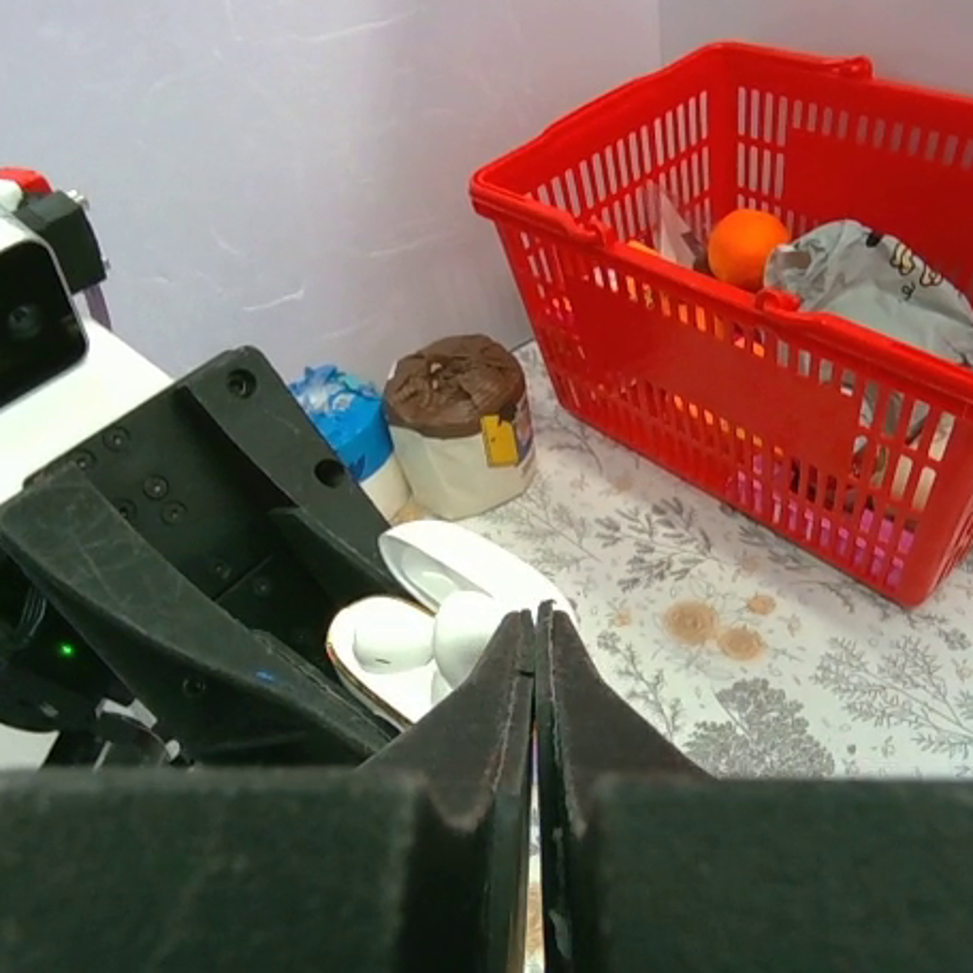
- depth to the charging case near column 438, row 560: 18 cm
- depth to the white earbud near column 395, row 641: 18 cm
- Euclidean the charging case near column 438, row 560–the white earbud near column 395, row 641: 2 cm
